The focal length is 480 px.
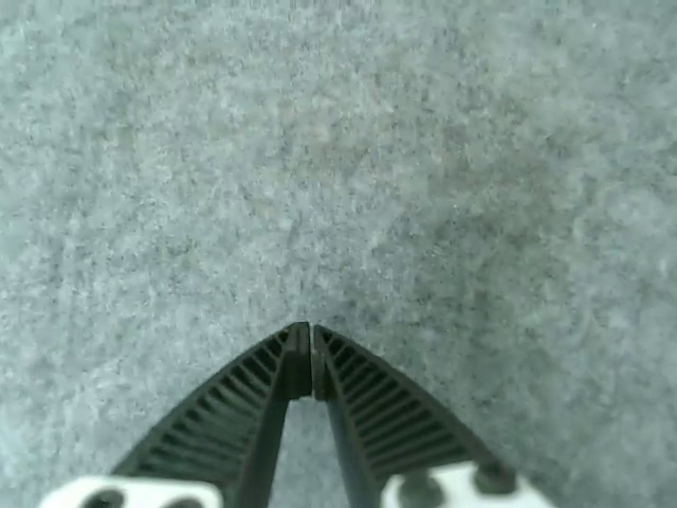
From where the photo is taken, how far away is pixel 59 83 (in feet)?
0.609

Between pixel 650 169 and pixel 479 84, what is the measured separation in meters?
0.069

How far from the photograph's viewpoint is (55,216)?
0.170 m

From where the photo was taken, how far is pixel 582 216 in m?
0.167

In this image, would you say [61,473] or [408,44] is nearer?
[61,473]

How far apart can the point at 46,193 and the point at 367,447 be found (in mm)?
151

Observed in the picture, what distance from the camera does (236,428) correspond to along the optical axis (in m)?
0.091

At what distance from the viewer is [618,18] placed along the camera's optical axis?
0.192 m

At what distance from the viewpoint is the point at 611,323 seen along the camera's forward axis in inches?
6.17

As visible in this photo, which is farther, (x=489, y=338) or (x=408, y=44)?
(x=408, y=44)

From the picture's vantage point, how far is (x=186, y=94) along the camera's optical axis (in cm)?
18.4

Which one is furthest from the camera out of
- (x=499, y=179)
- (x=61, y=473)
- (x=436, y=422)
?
(x=499, y=179)

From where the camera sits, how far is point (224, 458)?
82 mm

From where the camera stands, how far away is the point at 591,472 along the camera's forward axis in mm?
144

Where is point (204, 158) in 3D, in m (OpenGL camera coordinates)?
(-0.049, 0.036, -0.176)

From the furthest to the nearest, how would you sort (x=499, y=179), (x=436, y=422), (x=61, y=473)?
(x=499, y=179)
(x=61, y=473)
(x=436, y=422)

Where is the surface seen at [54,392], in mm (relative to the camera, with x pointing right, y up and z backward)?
(-90, -44, -153)

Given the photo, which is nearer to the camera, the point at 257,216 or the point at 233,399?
the point at 233,399

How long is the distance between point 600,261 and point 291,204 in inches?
4.25

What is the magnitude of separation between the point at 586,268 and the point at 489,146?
0.054 metres

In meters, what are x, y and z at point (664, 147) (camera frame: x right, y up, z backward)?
(0.120, 0.039, -0.175)

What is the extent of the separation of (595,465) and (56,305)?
0.179 m

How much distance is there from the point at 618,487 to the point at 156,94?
20.6 centimetres
